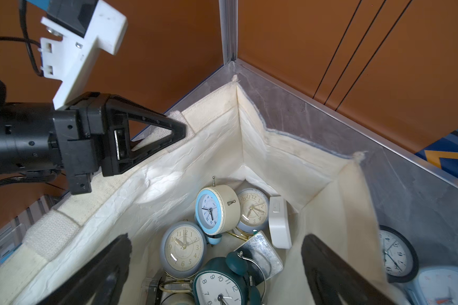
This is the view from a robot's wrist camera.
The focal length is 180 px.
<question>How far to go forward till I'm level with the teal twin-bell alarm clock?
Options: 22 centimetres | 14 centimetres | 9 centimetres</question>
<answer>9 centimetres</answer>
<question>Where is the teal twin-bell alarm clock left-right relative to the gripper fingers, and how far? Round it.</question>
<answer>right by 1 centimetre</answer>
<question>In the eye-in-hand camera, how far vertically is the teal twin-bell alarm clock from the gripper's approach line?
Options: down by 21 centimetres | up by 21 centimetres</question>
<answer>down by 21 centimetres</answer>
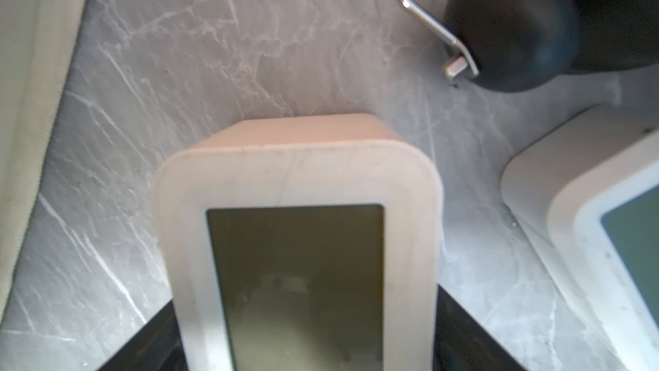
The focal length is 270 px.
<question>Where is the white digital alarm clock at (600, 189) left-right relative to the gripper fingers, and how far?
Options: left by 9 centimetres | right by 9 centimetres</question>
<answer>right by 9 centimetres</answer>
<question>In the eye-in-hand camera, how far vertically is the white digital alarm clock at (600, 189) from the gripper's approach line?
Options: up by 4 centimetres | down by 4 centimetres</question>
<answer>up by 4 centimetres</answer>
